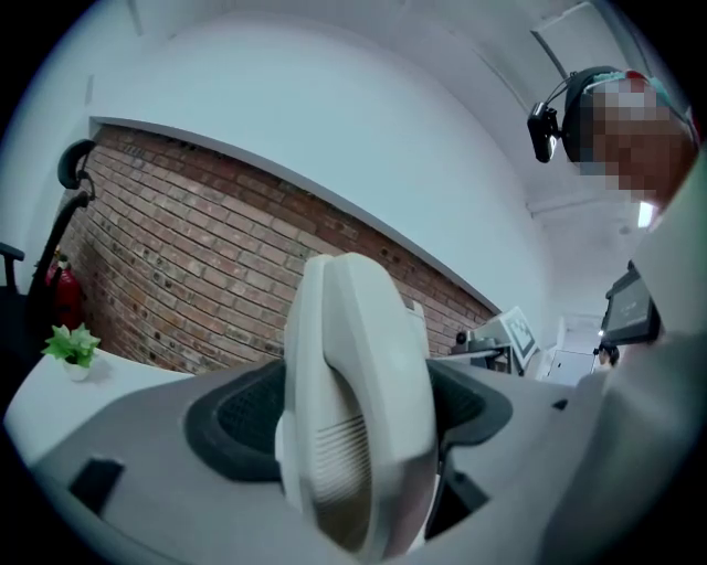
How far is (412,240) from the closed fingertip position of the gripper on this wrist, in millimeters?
645

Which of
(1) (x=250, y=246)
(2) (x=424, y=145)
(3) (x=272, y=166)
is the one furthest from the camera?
(2) (x=424, y=145)

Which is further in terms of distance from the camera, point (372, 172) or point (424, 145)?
point (424, 145)

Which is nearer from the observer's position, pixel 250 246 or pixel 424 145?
pixel 250 246

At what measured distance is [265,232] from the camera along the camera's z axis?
23.71 inches

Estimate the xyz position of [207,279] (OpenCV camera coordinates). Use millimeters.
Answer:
(-572, -7, 525)

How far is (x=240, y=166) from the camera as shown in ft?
1.801

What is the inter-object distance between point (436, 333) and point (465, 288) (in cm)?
32.2

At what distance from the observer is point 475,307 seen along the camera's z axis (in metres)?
1.050

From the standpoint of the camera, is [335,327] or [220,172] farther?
[220,172]

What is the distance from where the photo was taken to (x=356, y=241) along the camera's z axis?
0.731m

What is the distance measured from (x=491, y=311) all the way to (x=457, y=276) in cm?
73.4

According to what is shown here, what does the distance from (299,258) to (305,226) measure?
0.136m

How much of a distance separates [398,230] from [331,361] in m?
0.649

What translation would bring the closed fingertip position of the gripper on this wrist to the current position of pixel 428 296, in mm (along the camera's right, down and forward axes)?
(399, 29, 769)

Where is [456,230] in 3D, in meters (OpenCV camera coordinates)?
(0.529, -0.267, 0.767)

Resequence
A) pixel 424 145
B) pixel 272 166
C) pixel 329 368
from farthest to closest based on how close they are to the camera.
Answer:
1. pixel 424 145
2. pixel 272 166
3. pixel 329 368

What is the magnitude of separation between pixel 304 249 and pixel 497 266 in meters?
1.206

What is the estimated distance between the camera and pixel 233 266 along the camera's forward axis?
0.562 metres

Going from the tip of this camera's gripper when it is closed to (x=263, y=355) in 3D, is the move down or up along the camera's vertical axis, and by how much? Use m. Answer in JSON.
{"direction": "down", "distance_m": 0.251}

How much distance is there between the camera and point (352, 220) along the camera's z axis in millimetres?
724

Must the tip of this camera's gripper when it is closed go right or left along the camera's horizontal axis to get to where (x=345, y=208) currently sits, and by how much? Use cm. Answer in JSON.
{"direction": "left", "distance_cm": 4.5}

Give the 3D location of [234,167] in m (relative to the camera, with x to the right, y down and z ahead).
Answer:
(-0.514, -0.492, 0.541)

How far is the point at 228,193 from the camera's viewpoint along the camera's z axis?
54.2cm

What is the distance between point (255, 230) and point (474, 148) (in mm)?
1539

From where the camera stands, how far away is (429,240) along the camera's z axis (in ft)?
2.289

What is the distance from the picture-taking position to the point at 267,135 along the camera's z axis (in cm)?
45.9
